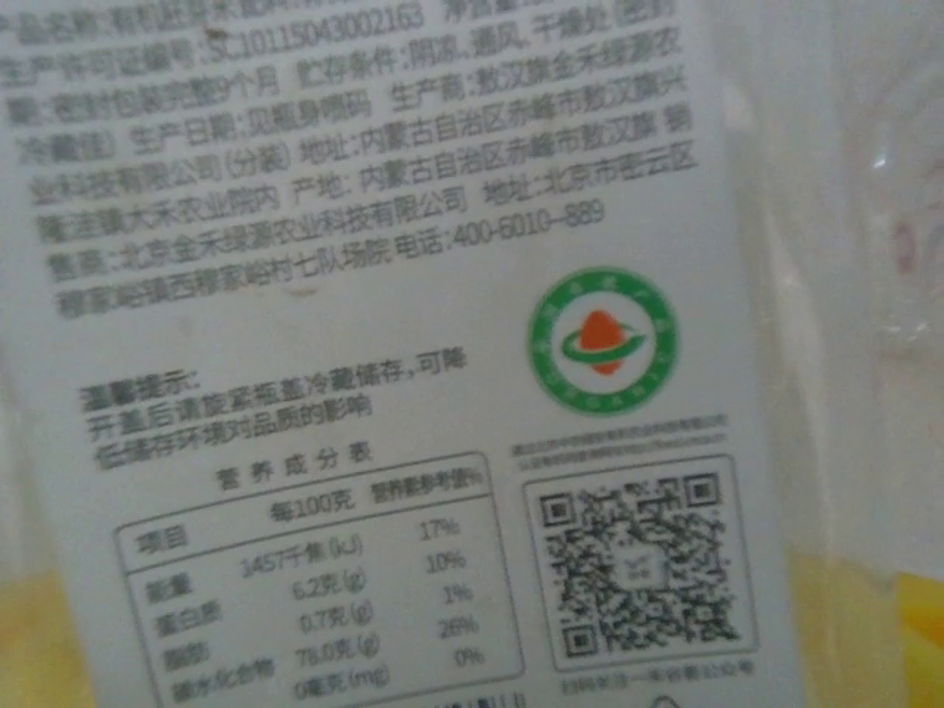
If the QR code @ (642, 568) were slid straight up to the top edge of the photo, would it still be in the right half?
yes
After swapping the white label @ (384, 369) with the round green emblem @ (605, 339), is the round green emblem @ (605, 339) on the right or left side of the white label @ (384, 369), as seen by the camera?
left
If the image were rotated a full 360 degrees, which side would the QR code @ (642, 568) be on, left or right?
right
Turn the picture upside down. Is the round green emblem @ (605, 339) now to the right or left of the white label @ (384, 369)?
left
